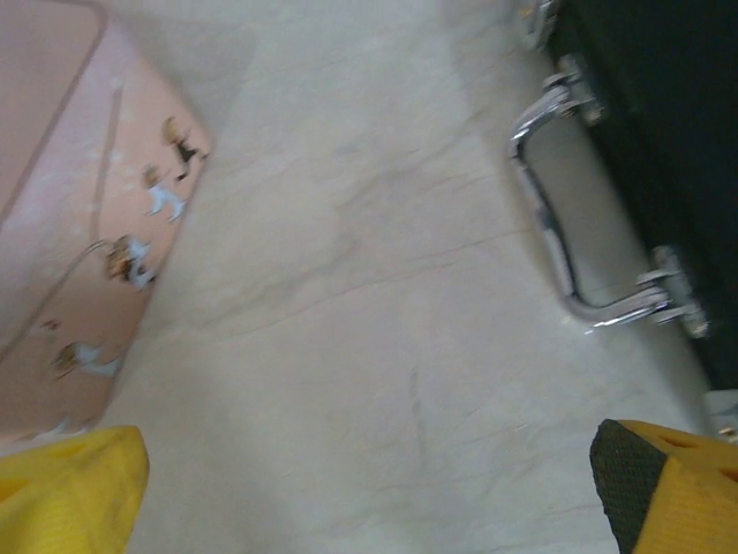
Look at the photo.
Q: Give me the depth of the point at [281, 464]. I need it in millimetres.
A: 199 mm
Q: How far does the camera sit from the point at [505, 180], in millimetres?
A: 220 mm
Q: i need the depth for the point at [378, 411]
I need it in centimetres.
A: 19.9 cm
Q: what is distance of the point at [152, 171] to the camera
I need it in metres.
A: 0.213 m
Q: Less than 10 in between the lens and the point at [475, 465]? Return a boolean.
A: True
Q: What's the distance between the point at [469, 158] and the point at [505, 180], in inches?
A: 0.8 in
